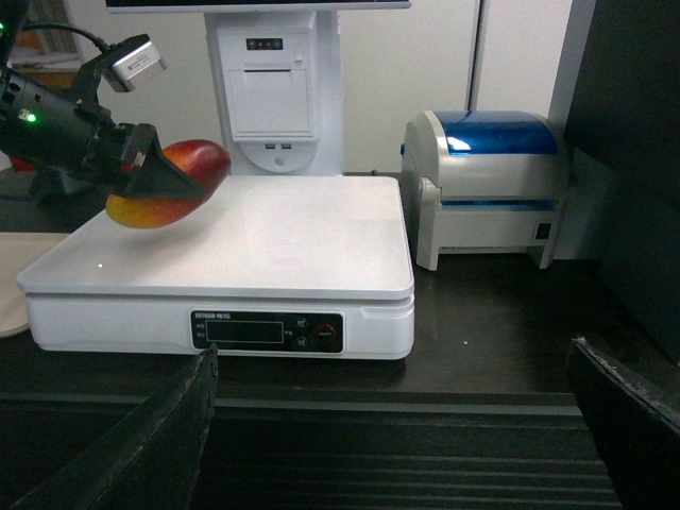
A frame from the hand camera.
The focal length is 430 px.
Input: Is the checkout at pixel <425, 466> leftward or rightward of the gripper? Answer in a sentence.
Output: The lateral correction needed for the checkout at pixel <425, 466> is to the right.
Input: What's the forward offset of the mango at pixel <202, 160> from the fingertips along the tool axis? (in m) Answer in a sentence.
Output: Ignoring sideways offset, the mango at pixel <202, 160> is ahead of the fingertips along the gripper's axis by 0.313 metres.
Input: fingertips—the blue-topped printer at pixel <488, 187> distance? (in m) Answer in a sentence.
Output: The distance separating the blue-topped printer at pixel <488, 187> from the fingertips is 0.430 metres.
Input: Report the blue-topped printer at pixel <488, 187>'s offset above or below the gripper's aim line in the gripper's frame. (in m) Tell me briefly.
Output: Go 0.097 metres down.
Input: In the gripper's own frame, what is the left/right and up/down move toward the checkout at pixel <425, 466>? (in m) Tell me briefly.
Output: You'd move 0.061 metres to the right and 0.309 metres down.
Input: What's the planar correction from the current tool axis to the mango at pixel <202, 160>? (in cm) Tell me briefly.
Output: It's 15.0 centimetres to the left and 4.4 centimetres down.
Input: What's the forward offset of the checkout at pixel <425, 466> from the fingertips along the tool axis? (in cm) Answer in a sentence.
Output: For the fingertips to be even with the checkout at pixel <425, 466>, the arm must advance 18.9 centimetres.
